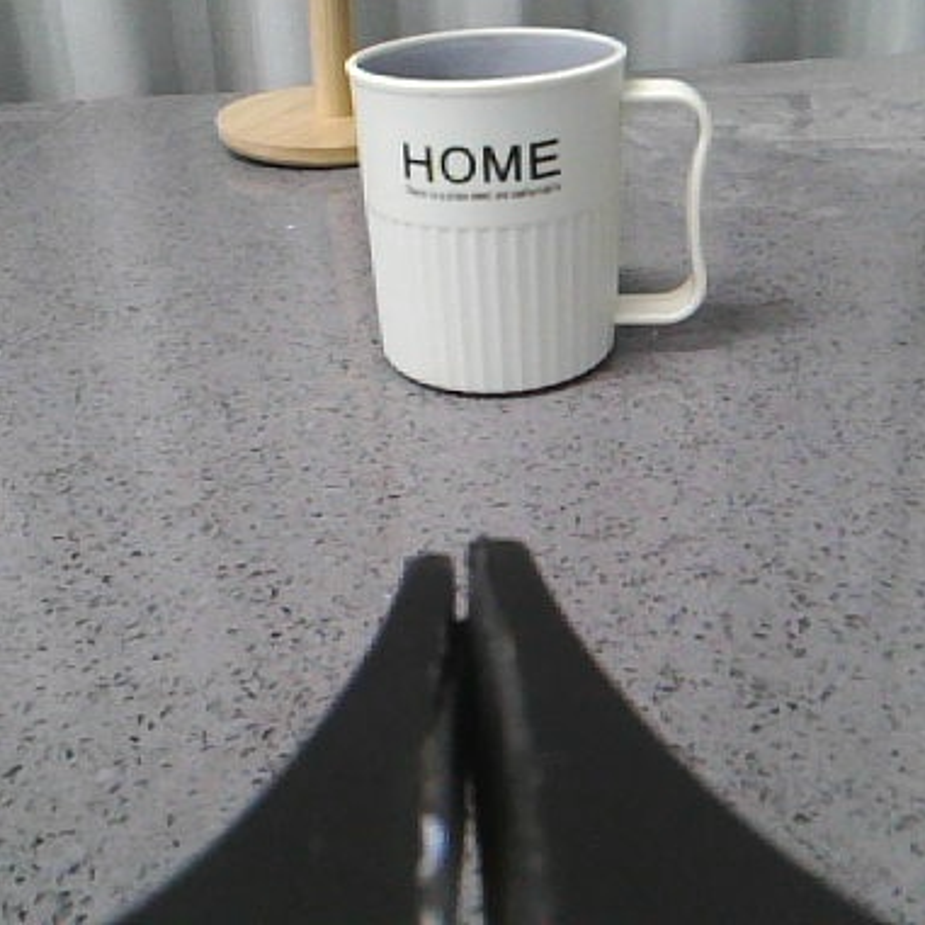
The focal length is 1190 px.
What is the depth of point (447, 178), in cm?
33.5
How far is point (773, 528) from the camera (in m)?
0.293
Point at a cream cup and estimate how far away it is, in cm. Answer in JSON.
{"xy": [494, 207], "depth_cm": 33.7}
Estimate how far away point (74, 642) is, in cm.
26.4
